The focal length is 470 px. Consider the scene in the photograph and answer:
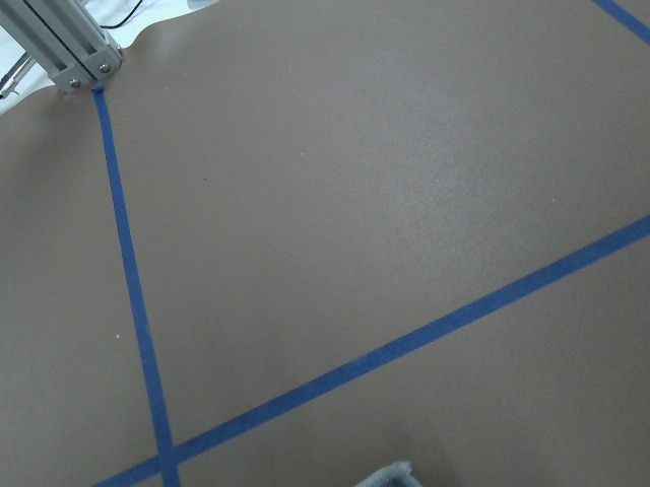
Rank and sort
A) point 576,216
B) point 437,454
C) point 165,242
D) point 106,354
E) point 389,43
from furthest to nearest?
point 389,43, point 165,242, point 106,354, point 576,216, point 437,454

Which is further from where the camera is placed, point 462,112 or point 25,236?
point 25,236

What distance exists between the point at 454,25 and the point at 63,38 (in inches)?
13.61

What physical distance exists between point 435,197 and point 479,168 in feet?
0.115

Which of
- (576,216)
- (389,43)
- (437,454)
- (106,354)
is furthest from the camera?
(389,43)

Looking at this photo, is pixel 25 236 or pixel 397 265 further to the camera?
pixel 25 236

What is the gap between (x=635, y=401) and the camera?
0.225 m

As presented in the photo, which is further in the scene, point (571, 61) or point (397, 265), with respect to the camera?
point (571, 61)

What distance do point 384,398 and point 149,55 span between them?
0.402 metres

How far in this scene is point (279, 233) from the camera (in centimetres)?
32.6

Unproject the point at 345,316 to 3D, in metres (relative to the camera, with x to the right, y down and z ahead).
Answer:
(0.013, 0.045, 0.285)

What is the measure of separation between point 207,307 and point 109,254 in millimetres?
105

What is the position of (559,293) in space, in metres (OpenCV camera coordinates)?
(0.129, 0.029, 0.257)

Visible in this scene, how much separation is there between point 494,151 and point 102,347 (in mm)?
297

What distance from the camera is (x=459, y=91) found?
0.342 m

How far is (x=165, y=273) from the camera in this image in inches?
13.26

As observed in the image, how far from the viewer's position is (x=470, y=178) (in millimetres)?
306

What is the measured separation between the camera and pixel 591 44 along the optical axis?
329 mm

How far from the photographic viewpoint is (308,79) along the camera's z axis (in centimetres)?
39.1

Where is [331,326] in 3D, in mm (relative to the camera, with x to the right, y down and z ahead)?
(4, 51, 284)

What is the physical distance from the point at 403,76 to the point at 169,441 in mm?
304

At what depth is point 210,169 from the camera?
37.2cm

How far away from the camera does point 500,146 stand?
1.020ft
